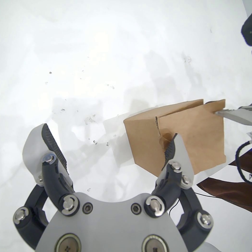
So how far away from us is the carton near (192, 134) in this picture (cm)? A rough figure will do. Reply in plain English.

Measured from the camera, the carton near (192, 134) is 14 cm away.

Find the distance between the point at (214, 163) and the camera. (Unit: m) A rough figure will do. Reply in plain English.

In camera coordinates, the point at (214, 163) has a depth of 0.15 m.

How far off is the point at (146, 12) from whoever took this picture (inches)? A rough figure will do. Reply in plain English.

From the lens, the point at (146, 12) is about 8 in away.

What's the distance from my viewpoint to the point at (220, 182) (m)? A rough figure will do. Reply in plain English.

The camera sees the point at (220, 182) at a depth of 0.87 m.

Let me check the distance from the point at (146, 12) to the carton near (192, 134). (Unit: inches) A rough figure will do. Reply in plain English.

The point at (146, 12) and the carton near (192, 134) sit about 9 in from each other.

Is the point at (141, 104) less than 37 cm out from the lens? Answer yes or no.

yes

